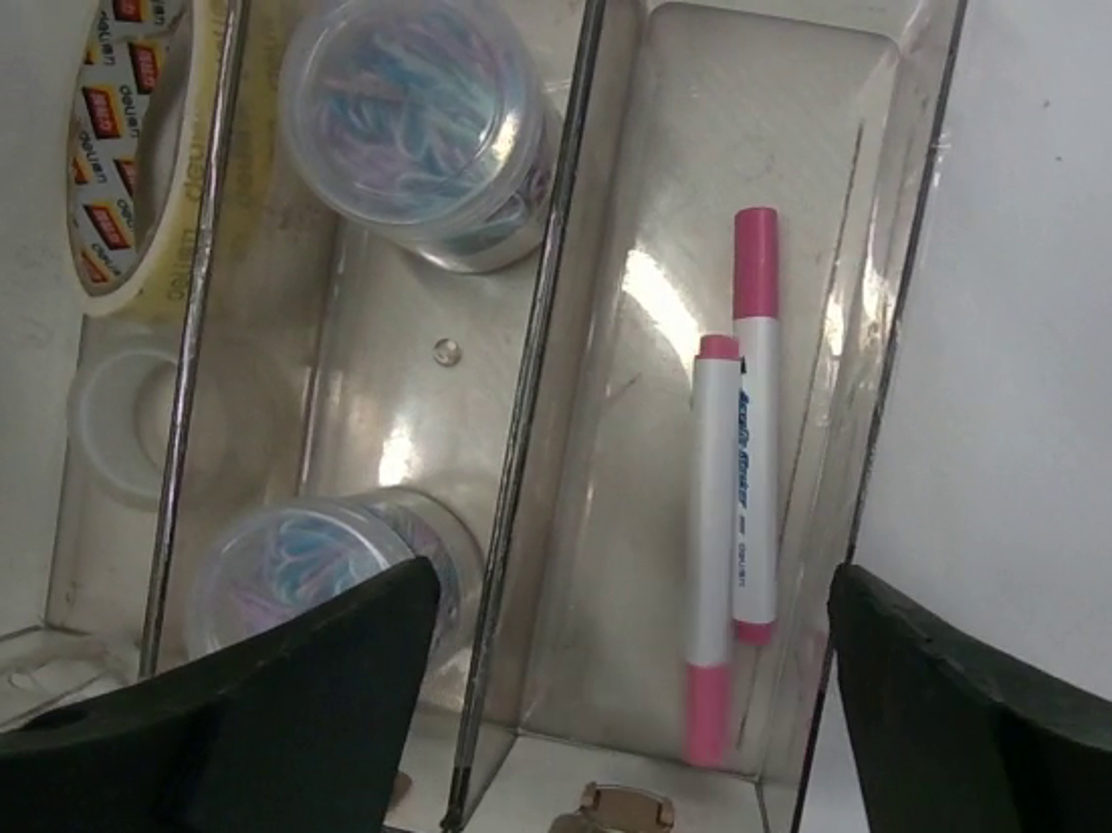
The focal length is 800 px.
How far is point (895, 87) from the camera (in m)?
0.22
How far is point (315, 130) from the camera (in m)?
0.17
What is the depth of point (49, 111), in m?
0.24
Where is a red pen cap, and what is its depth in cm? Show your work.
Position in the image: (755, 297)
Edges: (755, 208), (755, 315)
Span in the image = 315 − 208 = 107 px
True span ≈ 2.9 cm
Depth = focal length × true span ÷ span in the image = 800 × 2.9 ÷ 107 = 21.7 cm
